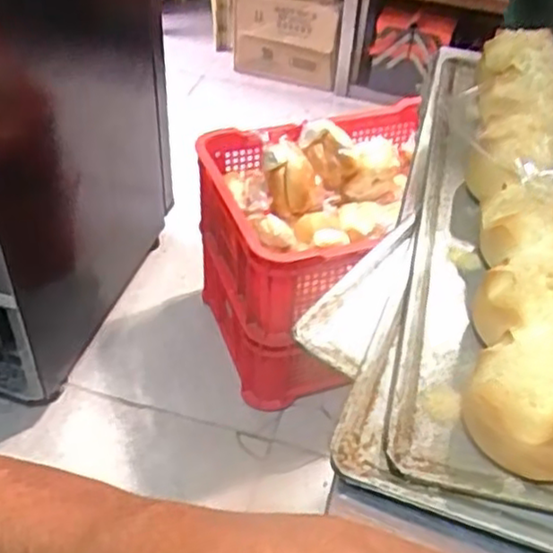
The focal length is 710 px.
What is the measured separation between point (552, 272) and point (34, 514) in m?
0.278

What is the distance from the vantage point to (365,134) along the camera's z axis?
1.297 metres

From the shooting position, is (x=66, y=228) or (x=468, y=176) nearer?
(x=468, y=176)

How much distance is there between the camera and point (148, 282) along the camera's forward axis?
4.742 feet

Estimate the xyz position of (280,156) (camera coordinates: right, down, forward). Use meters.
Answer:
(0.006, -0.192, 1.141)

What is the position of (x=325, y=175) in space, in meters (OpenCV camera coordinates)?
(0.086, -0.176, 1.240)

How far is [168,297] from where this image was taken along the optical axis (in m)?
1.436

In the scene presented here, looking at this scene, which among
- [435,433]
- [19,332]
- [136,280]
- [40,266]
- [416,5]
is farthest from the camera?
[416,5]

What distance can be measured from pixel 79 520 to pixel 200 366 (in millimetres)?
1107

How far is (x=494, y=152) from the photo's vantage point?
0.475m

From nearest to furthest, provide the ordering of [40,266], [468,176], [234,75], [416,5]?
[468,176]
[40,266]
[416,5]
[234,75]

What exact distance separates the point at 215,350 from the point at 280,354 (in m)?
0.208

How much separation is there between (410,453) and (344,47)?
1.740 meters

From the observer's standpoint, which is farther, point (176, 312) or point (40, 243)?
point (176, 312)

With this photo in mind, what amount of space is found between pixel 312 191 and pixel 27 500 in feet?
3.167

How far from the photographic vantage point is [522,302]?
0.368 meters

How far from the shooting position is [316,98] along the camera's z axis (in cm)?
201.0

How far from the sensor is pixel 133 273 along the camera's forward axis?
142.8cm

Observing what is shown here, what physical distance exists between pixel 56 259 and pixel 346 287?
0.942 metres

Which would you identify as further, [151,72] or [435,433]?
[151,72]

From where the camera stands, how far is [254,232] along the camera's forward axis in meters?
1.117

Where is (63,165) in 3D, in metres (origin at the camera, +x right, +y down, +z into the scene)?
(-0.323, -0.168, 1.096)

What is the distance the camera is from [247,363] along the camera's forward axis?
1.171 metres
